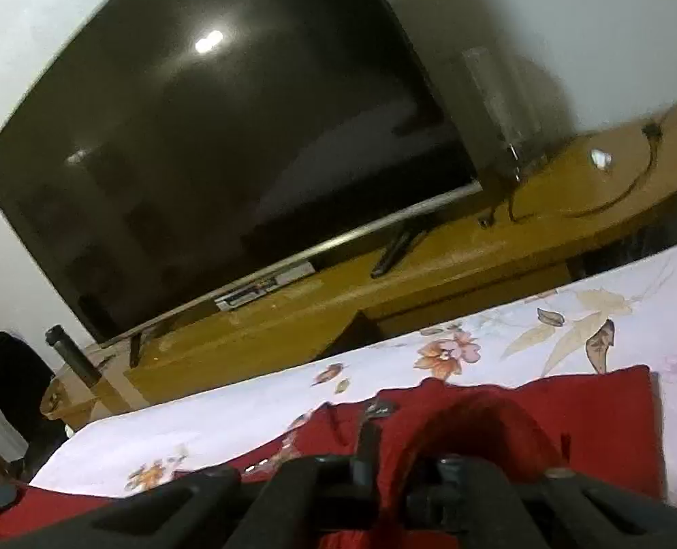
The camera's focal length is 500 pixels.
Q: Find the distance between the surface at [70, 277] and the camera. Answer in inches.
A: I'd say 49.8 inches.
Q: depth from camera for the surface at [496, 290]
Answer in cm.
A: I'd estimate 76.0 centimeters.
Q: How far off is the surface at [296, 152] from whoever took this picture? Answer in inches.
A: About 36.8 inches from the camera.
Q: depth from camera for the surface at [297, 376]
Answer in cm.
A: Its depth is about 57.2 centimeters.
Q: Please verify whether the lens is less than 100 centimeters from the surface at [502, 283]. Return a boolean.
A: true
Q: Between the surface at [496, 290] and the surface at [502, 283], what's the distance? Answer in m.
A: My estimate is 0.017 meters.
